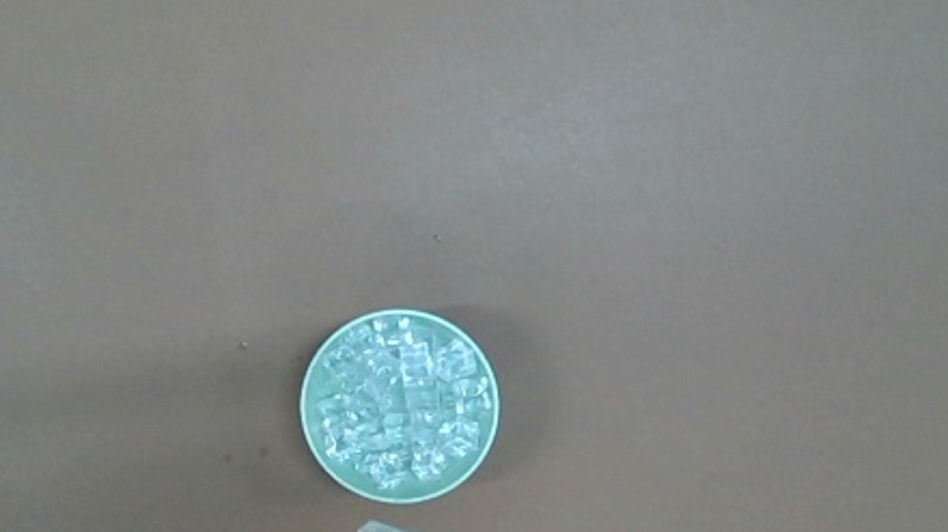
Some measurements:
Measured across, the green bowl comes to 5 inches.
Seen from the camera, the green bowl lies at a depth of 23 inches.
